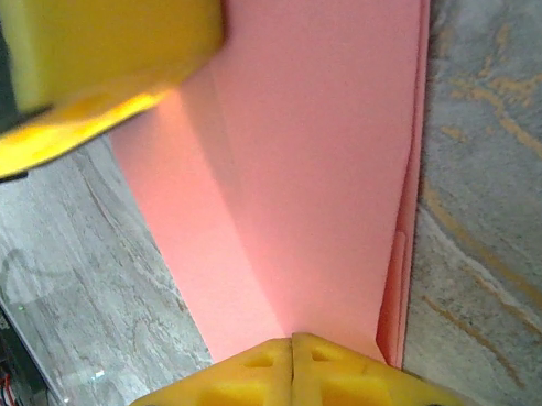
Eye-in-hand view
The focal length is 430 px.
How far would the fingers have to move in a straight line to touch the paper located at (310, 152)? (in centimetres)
4.6
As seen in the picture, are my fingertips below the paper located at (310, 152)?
yes
